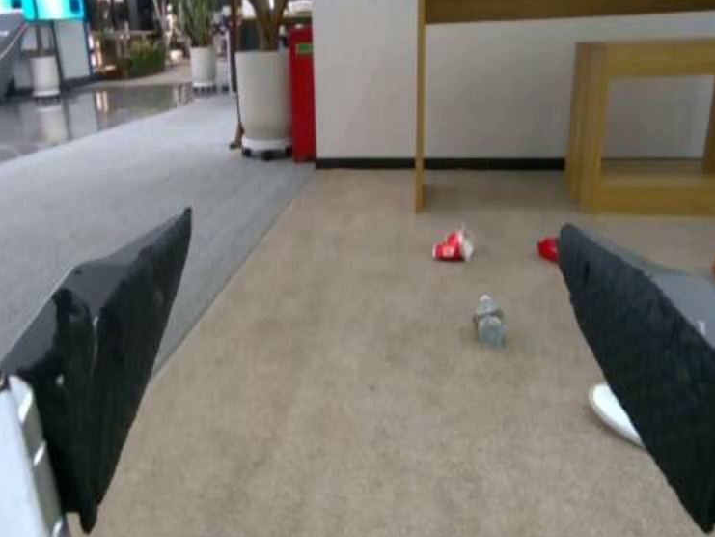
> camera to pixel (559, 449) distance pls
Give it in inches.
31.7 in
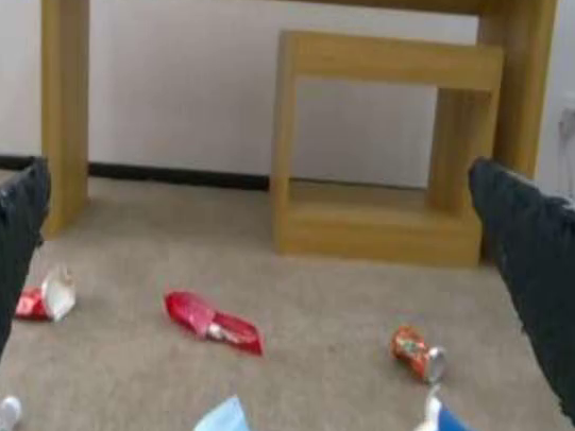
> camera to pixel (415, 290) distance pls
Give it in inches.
52.0 in
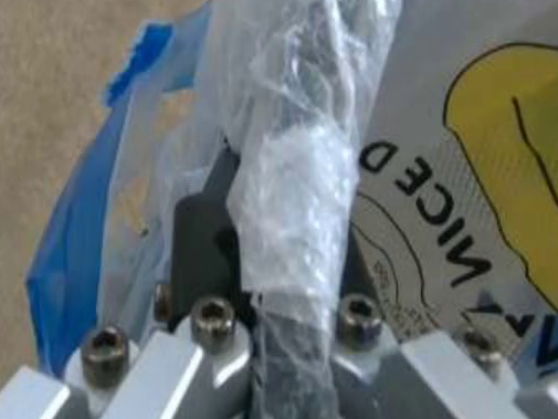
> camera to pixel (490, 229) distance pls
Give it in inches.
9.5 in
